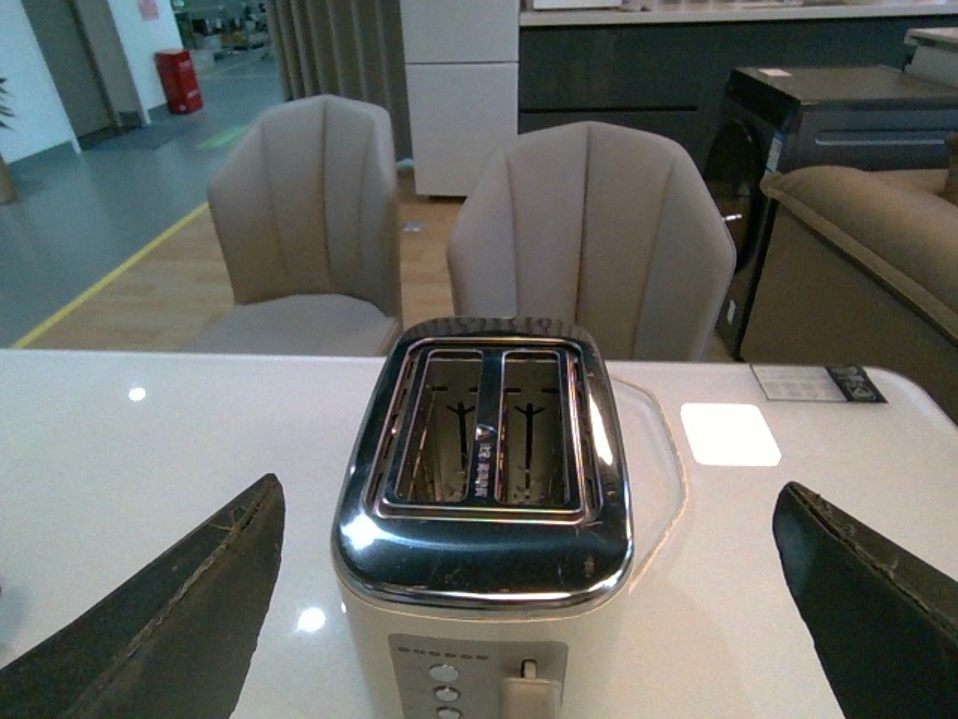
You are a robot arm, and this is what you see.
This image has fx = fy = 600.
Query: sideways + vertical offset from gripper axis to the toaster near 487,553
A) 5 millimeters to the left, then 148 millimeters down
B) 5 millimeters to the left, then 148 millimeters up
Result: A)
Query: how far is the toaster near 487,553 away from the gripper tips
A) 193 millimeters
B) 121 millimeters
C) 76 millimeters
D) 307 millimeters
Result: A)
